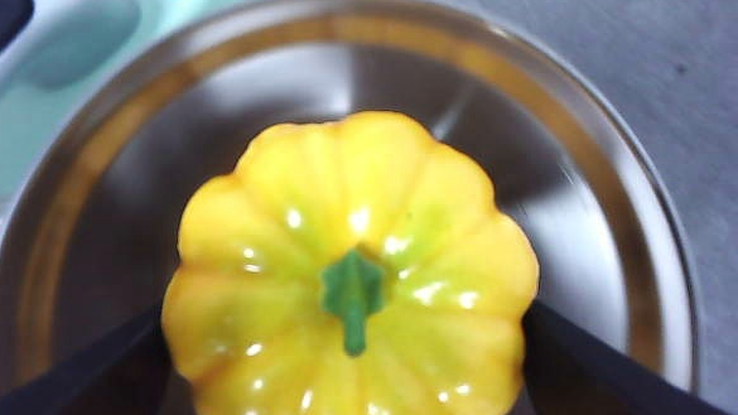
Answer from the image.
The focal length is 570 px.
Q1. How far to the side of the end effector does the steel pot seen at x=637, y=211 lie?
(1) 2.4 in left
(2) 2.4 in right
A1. 2

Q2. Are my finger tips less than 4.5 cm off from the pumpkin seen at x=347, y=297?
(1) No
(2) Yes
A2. 2

